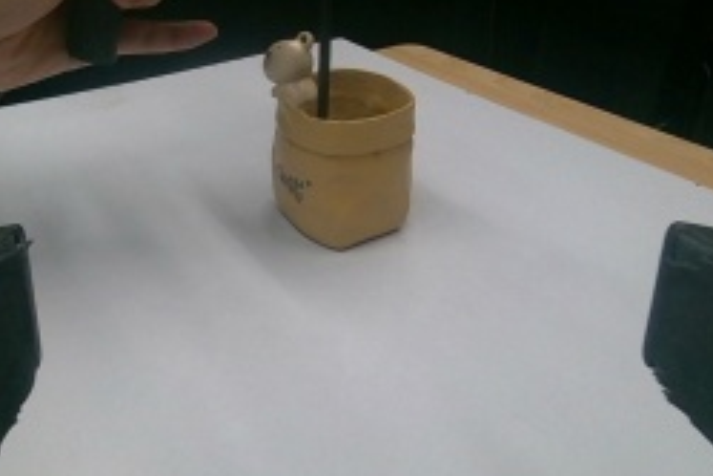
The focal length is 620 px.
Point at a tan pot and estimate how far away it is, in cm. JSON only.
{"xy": [339, 153], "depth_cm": 31.0}
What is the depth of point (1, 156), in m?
0.46
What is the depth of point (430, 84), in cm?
55.7
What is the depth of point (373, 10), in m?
1.38
